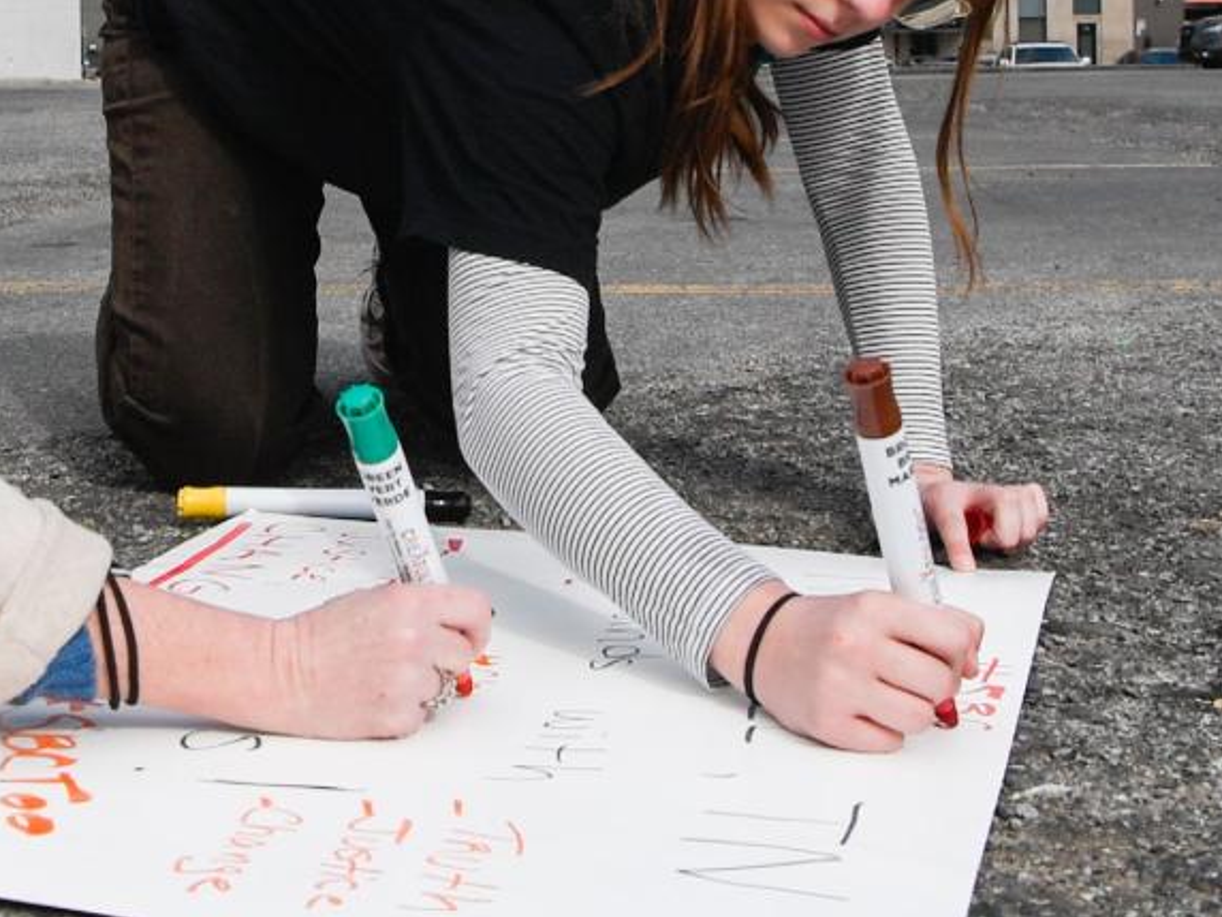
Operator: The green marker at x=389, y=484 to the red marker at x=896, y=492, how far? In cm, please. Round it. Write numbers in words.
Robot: twenty centimetres
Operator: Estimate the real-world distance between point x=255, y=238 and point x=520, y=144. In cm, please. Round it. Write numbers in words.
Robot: forty-six centimetres
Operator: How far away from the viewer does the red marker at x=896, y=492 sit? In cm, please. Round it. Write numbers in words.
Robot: one hundred eighteen centimetres
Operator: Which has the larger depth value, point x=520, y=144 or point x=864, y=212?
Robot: point x=864, y=212
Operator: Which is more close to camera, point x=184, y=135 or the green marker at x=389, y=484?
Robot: the green marker at x=389, y=484
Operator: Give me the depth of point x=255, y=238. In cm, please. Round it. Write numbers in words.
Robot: one hundred seventy-five centimetres
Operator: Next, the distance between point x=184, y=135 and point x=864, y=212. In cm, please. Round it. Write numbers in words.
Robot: thirty-nine centimetres
